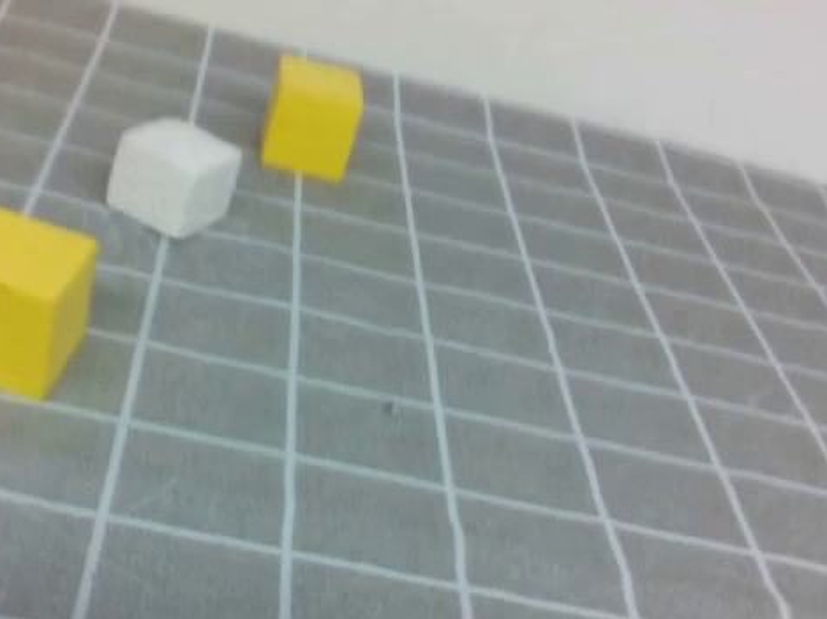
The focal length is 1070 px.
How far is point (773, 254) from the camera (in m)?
0.521
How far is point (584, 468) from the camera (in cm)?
35.5
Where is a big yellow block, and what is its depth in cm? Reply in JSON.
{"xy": [11, 298], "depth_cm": 28.8}
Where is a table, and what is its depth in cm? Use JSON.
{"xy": [406, 528], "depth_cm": 31.2}
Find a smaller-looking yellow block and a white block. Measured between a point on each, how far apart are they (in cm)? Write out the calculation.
Smaller-looking yellow block: pixel (311, 119), depth ≈ 45.0 cm
White block: pixel (171, 175), depth ≈ 38.2 cm
Gap in the image plane ≈ 6.7 cm
Depth gap = 45.0 - 38.2 = 6.8 cm
Distance = √(gap in the image plane² + depth gap²) = √(6.7² + 6.8²) = 9.5 cm
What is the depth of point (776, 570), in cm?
33.8
